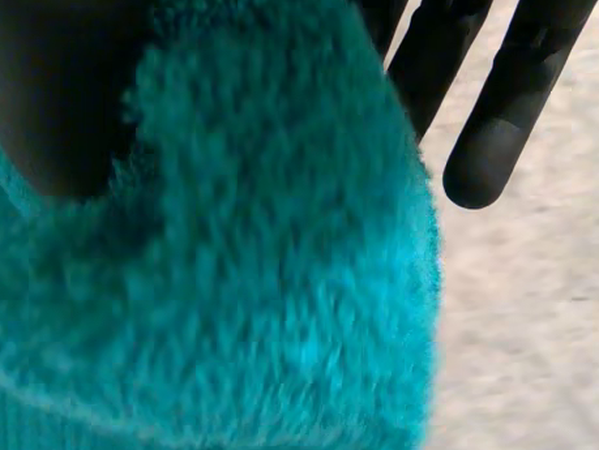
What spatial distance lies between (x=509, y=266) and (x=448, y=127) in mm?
165

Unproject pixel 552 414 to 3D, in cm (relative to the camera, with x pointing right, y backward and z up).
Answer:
(24.6, -50.1, -18.4)

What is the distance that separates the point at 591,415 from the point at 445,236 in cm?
21.8

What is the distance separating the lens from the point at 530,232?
0.53 meters

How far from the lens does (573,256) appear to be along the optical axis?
1.686 ft

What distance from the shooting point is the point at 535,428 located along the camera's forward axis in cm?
50.3

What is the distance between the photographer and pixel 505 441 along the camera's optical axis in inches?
20.04

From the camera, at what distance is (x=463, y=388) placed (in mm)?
526

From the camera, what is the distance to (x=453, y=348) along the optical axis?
533 millimetres

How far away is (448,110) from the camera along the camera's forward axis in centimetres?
56.6

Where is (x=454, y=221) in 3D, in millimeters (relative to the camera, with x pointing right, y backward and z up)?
(167, -549, 5)

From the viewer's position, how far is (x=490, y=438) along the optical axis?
20.20 inches

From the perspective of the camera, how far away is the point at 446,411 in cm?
52.7

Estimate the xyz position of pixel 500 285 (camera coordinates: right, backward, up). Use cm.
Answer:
(20.8, -52.9, -6.2)
